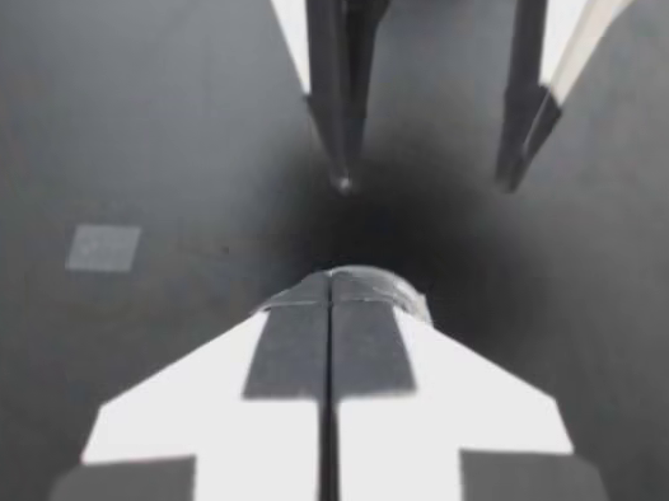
How far does the camera sit from the point at (533, 261)?
Options: 28.5 cm | 18.0 cm
28.5 cm
How far into the scene is the point at (538, 207), counting from the camera?
Options: 29.6 cm | 53.8 cm
29.6 cm
What is the distance between the point at (533, 261) and the point at (127, 76), measured point to point?
Options: 5.5 cm | 3.1 cm | 17.7 cm | 9.9 cm
17.7 cm
Q: distance between the point at (47, 134) and the point at (219, 221)?
Options: 8.1 cm | 22.4 cm | 13.5 cm
8.1 cm
